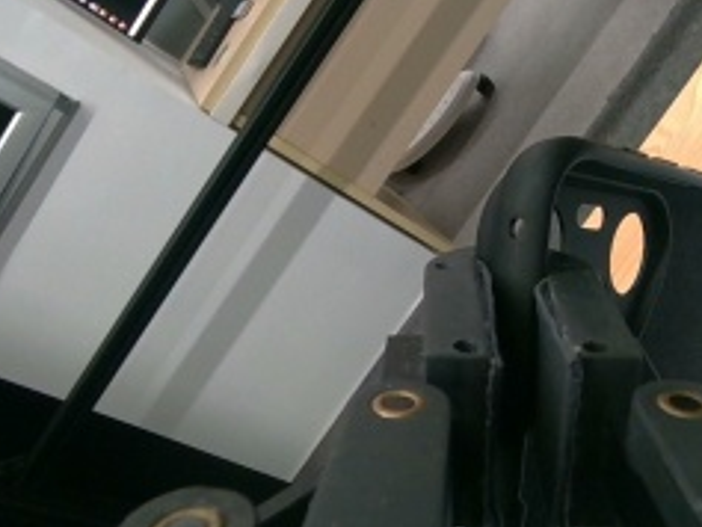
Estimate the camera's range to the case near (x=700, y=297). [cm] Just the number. 14.7
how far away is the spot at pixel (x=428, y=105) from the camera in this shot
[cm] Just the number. 142.5
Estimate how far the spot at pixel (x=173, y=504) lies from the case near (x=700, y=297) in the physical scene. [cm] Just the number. 13.3
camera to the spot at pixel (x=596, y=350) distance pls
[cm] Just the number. 7.6
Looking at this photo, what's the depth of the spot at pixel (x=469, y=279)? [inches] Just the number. 3.9
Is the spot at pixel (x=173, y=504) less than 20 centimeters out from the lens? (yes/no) yes
